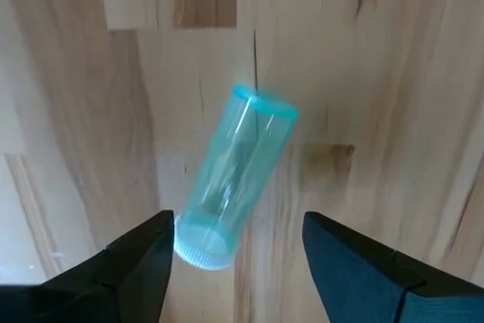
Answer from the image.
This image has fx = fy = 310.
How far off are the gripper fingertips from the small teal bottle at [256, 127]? 35 millimeters
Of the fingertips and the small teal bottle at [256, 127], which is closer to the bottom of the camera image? the fingertips
